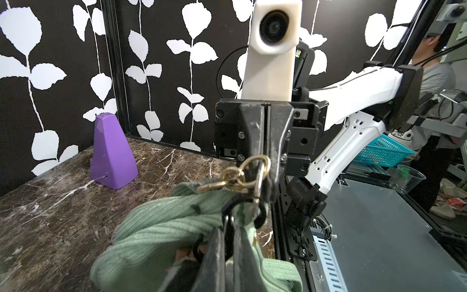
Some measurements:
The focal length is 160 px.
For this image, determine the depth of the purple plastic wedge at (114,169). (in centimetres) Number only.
46.7
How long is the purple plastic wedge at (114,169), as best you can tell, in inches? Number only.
7.2
